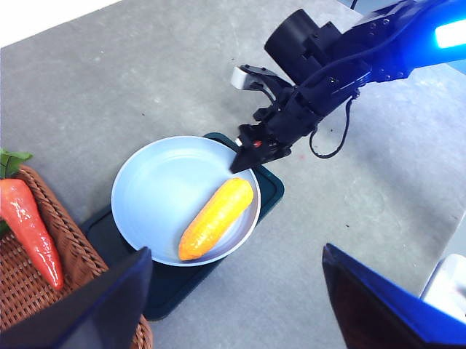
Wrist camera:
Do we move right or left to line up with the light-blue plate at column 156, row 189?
Left.
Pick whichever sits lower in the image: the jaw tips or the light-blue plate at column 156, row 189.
The jaw tips.
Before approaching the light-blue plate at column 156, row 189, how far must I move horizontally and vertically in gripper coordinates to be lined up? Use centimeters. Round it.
Left: 12 centimeters and down: 12 centimeters.
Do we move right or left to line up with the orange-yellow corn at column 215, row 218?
Left.
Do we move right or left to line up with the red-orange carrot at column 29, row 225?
Left.
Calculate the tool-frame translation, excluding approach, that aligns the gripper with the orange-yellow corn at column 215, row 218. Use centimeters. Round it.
Left: 3 centimeters and down: 14 centimeters.
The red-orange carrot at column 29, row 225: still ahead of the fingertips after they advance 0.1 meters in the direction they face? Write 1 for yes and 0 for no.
1
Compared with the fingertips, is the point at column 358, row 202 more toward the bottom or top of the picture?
Top.
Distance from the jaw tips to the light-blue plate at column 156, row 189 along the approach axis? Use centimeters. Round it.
Approx. 35 centimeters.
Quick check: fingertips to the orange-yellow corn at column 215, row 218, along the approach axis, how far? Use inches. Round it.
Approx. 11 inches.
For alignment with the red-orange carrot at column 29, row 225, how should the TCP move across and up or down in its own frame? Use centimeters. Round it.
Left: 24 centimeters and down: 12 centimeters.
